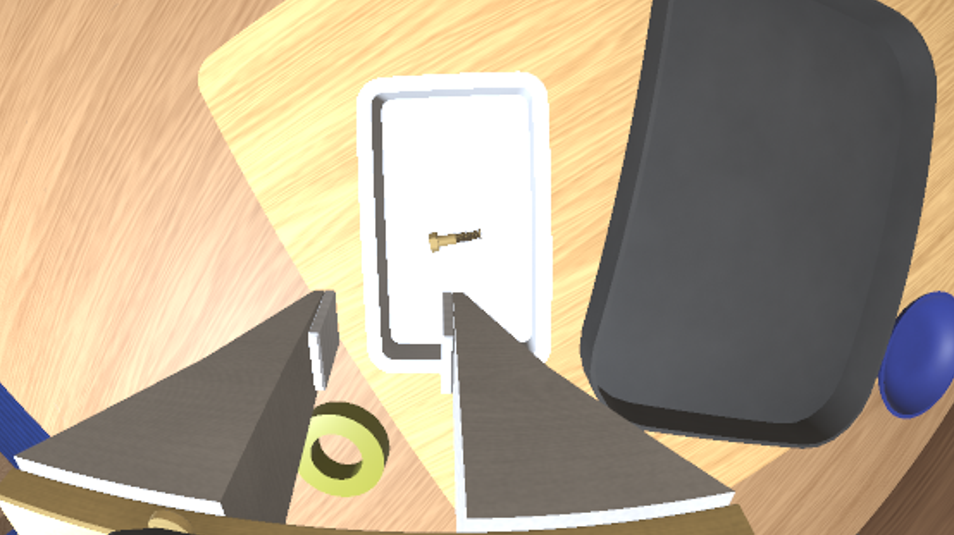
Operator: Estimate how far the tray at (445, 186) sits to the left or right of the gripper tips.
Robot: right 14 mm
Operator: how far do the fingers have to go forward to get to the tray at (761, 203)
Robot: roughly 160 mm
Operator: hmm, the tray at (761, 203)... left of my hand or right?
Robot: right
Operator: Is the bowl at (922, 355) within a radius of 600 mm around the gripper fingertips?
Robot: yes
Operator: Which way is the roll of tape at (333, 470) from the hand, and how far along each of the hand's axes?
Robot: left 54 mm, down 191 mm, forward 133 mm
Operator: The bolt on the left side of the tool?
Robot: no
